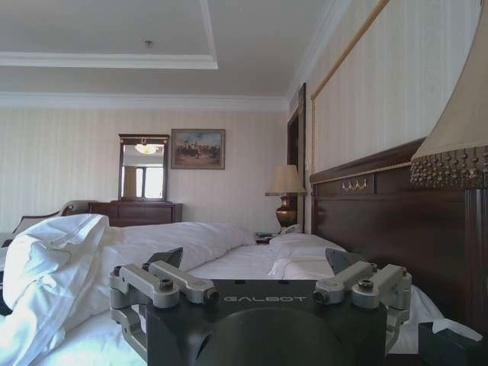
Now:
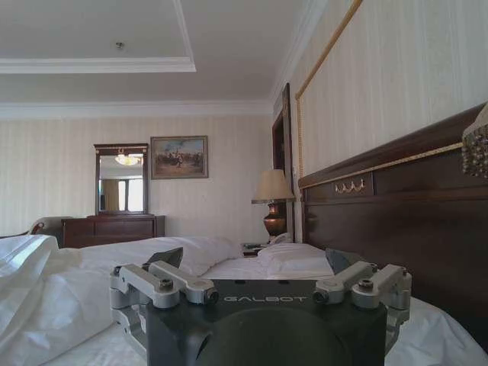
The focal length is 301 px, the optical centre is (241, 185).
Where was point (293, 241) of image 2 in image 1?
[303, 232]
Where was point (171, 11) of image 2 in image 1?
[198, 14]
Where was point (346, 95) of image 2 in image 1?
[356, 102]
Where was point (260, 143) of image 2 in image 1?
[275, 138]
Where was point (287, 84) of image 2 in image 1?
[304, 84]
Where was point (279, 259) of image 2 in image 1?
[289, 246]
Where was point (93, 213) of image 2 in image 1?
[116, 198]
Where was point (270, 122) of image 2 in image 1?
[286, 118]
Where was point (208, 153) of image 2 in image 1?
[225, 146]
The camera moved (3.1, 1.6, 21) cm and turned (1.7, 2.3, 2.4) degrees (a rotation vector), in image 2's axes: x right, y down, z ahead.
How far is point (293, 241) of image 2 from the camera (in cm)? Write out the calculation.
In image 1: (303, 232)
Lens distortion: small
With the camera's turn undone = (303, 232) rotated by (-1.7, -2.3, -2.4) degrees = (293, 238)
Shift in y = 238 - 241 = -3 px, too small to triangulate
Depth ≈ 290.8 cm
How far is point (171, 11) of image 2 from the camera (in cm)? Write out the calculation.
In image 1: (198, 14)
Lens distortion: small
With the camera's turn undone = (198, 14) rotated by (-1.7, -2.3, -2.4) degrees = (179, 27)
Shift in y = 27 - 11 = 16 px
Pixels from centre = 27 - 185 = -158 px
Depth = (focal length × move down - pixels from centre × move ahead) / shift = (301 × 1.6 - (-158) × 21) / 16 = (481.6 - (-3318)) / 16 = 3799.6 / 16 = 237.5 cm
